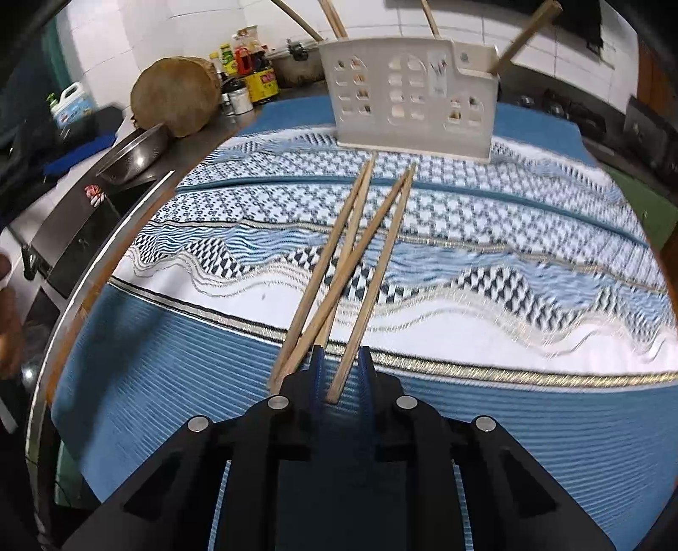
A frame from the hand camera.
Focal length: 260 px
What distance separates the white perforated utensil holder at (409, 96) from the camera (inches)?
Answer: 8.2
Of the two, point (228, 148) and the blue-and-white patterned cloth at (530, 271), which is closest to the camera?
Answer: blue-and-white patterned cloth at (530, 271)
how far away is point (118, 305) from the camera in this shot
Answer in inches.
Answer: 8.4
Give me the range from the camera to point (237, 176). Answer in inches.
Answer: 11.6
